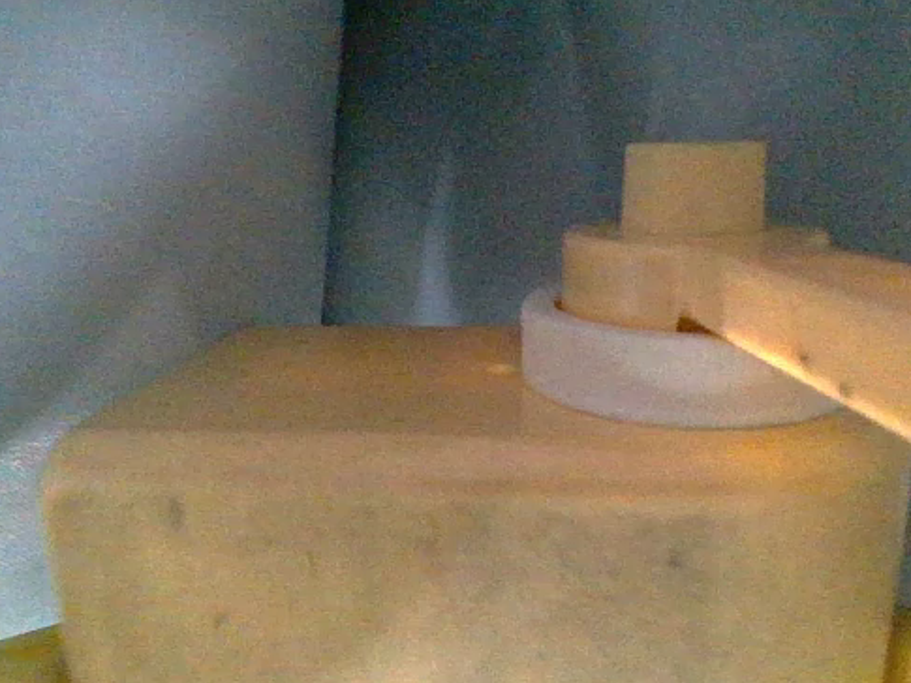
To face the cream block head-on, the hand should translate 0.4 cm left and 3.2 cm up.
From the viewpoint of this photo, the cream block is 6.4 cm away.
